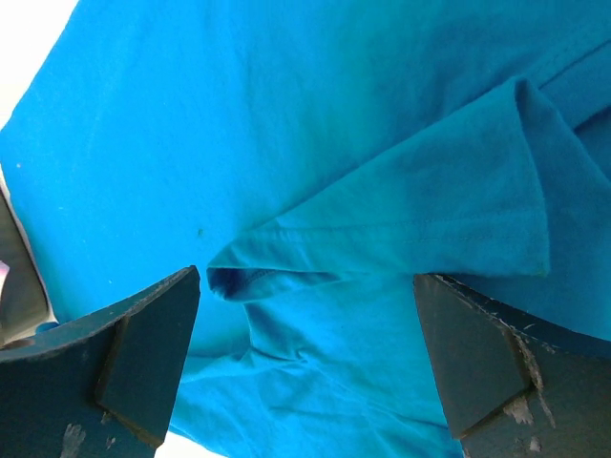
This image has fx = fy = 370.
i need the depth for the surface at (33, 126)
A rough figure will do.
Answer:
Approx. 366 mm
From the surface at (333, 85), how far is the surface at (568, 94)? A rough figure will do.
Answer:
Approx. 82 mm
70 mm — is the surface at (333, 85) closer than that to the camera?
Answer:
No
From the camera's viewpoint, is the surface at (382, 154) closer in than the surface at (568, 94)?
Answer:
No
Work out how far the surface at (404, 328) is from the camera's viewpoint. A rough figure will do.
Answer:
Approx. 158 mm
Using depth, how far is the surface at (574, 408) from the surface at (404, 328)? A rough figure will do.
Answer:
Approx. 98 mm
